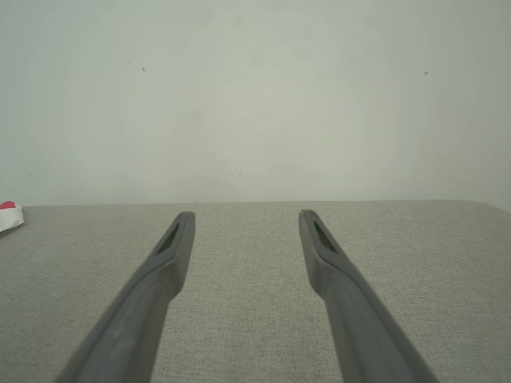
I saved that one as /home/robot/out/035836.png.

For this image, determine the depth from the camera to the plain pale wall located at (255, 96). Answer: Approximately 564 millimeters.
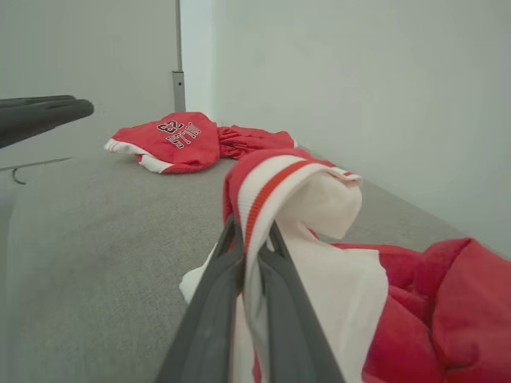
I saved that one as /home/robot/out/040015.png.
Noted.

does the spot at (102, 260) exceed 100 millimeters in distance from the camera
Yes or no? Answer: Yes.
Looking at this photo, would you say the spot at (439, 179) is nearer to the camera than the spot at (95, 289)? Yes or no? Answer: No.
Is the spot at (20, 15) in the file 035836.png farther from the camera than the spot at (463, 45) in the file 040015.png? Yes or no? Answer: Yes.
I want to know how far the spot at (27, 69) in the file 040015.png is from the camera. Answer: Approximately 807 millimeters.
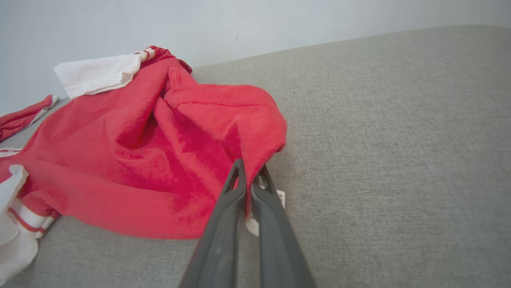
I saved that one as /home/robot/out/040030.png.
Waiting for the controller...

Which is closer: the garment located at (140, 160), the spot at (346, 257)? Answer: The spot at (346, 257).
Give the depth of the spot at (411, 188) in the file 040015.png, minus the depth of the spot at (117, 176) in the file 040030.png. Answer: 368 millimeters.
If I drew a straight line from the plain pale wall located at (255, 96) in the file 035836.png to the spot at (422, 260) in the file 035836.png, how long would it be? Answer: Approximately 433 millimeters.
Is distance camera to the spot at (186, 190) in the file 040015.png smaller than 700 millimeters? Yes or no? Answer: Yes.
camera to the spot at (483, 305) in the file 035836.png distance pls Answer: Approximately 227 millimeters.
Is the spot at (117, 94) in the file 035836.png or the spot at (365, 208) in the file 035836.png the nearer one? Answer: The spot at (365, 208) in the file 035836.png.
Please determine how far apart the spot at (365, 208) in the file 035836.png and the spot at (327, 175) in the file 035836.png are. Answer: Approximately 186 millimeters.
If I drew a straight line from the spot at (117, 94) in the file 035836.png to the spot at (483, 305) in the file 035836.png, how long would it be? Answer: Approximately 720 millimeters.
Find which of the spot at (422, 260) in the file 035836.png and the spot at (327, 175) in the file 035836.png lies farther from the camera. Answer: The spot at (327, 175) in the file 035836.png.
